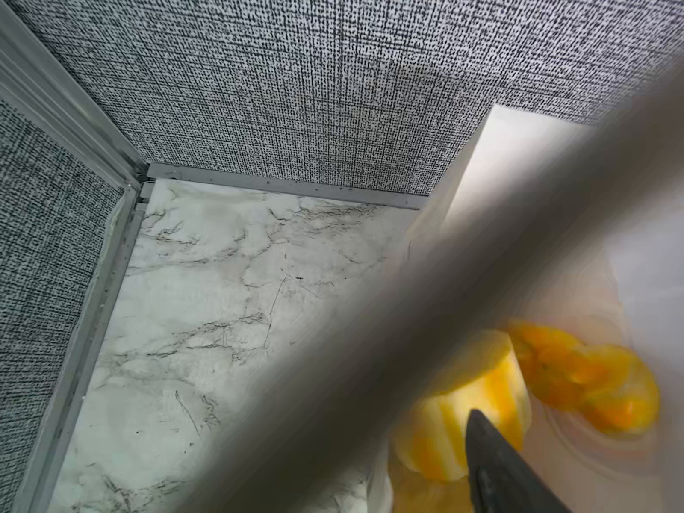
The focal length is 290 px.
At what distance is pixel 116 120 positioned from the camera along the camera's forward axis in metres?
0.379

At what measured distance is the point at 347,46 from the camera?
26.2cm

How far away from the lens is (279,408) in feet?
1.048

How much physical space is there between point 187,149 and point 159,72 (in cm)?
10.5

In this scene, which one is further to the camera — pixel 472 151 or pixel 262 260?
pixel 262 260

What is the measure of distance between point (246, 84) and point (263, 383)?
0.986 feet

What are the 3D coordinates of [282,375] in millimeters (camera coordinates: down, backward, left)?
(127, -332, 65)

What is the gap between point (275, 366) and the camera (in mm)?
334

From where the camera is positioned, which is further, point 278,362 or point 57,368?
point 57,368

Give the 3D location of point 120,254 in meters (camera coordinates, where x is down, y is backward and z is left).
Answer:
(-0.002, -0.403, 0.284)

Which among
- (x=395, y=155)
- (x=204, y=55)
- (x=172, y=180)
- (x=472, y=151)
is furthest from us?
(x=172, y=180)

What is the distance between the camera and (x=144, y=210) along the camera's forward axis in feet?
1.332

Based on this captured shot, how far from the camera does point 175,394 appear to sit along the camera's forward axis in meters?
0.325

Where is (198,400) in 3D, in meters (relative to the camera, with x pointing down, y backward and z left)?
(0.146, -0.323, 0.153)

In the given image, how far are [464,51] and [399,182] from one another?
177mm

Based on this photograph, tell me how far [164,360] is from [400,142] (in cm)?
36.0

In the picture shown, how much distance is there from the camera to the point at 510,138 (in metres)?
0.121

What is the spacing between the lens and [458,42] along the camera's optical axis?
244 mm

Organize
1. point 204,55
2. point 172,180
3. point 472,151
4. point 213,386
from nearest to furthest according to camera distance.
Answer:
point 472,151 < point 204,55 < point 213,386 < point 172,180

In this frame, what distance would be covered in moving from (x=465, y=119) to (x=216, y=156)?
32.3 cm

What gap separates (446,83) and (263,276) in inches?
11.27

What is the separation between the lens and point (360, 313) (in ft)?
1.161

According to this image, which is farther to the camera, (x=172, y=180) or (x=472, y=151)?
(x=172, y=180)
